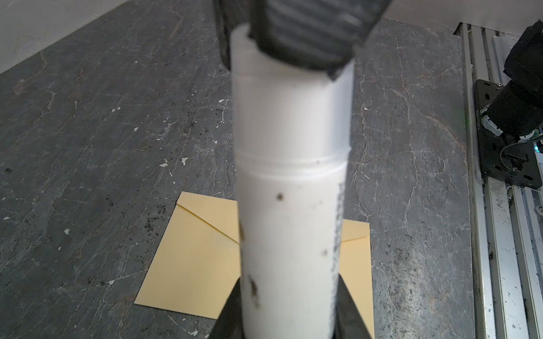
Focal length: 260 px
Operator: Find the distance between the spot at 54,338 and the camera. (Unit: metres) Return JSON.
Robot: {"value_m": 0.252}
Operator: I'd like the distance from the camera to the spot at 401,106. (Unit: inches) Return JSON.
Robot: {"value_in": 15.9}
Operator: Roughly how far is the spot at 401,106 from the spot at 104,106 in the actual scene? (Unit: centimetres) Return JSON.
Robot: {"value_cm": 45.4}
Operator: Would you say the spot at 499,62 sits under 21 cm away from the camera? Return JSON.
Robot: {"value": false}
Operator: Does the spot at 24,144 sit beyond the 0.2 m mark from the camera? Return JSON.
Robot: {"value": true}
